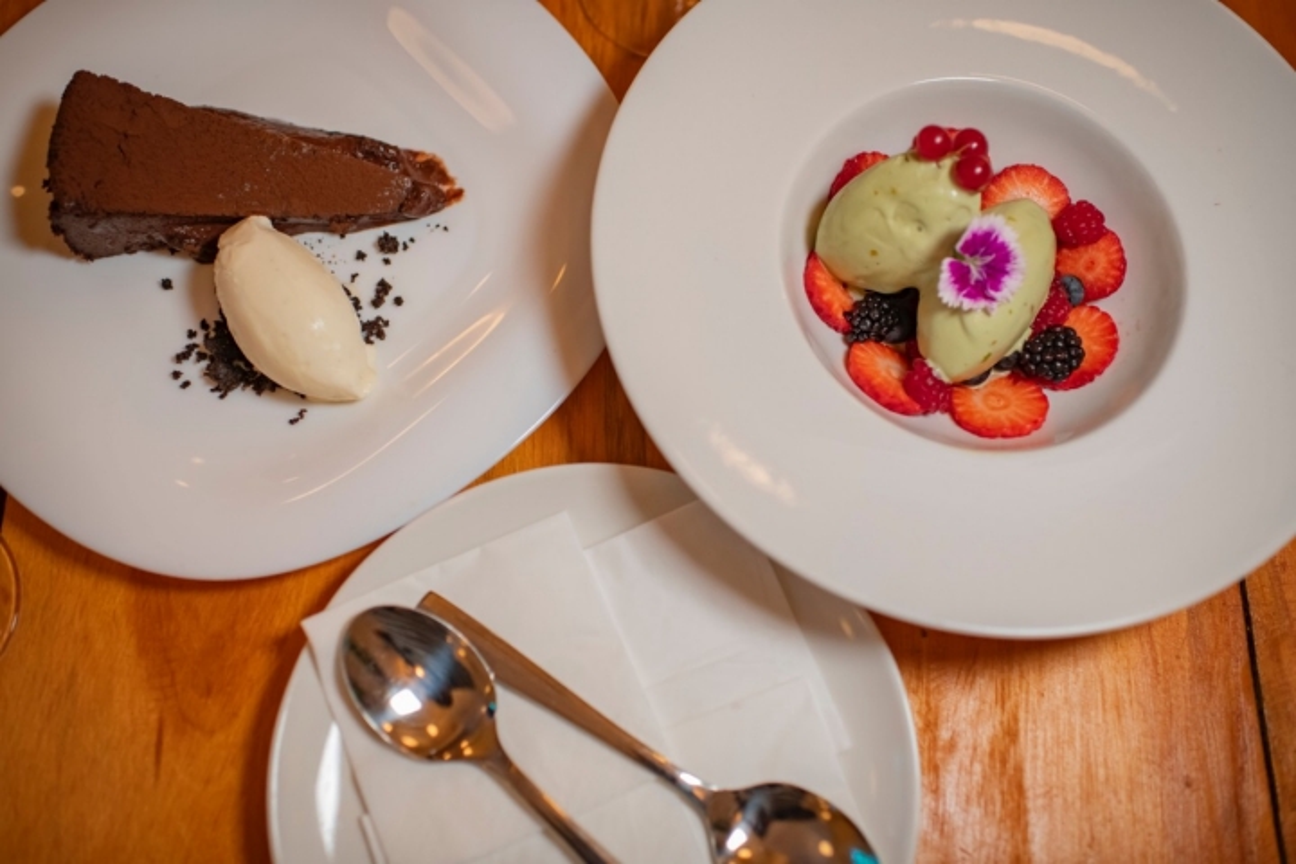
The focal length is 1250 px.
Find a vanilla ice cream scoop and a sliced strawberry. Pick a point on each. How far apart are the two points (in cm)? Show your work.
Vanilla ice cream scoop: at (290, 314), depth ~ 37.3 cm
Sliced strawberry: at (999, 407), depth ~ 35.7 cm
Offset in the image plane ~ 20.8 cm
Depth offset = 37.3 - 35.7 = 1.6 cm
Total distance = sqrt(offset in the image plane**2 + depth offset**2) = sqrt(20.8**2 + 1.6**2) = 20.9 cm
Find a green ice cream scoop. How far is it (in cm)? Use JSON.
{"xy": [1001, 323], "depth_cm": 34.4}
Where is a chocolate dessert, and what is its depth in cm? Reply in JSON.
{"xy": [216, 173], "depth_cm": 39.9}
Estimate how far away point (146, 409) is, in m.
0.381
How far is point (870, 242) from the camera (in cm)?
35.3
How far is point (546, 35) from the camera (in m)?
0.398
